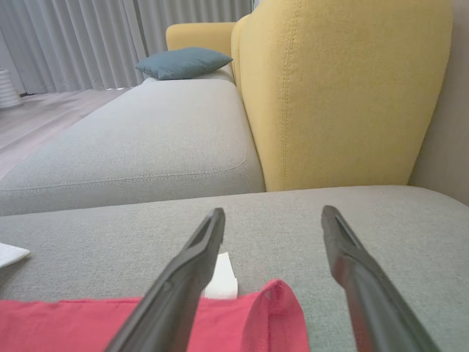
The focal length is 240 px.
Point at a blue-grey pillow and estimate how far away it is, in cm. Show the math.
Pixel: (188, 62)
Opposite edges: (140, 71), (228, 56)
Apparent size = √((228 - 140)² + (71 - 56)²) = 89 px
Real size ≈ 55.5 cm
Distance = focal length · real size / apparent size = 240 · 55.5 / 89 = 149.7 cm
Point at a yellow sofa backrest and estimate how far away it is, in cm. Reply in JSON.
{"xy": [340, 61], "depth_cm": 35.6}
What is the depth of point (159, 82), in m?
1.229
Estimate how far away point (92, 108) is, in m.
2.258
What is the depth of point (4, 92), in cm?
229.2
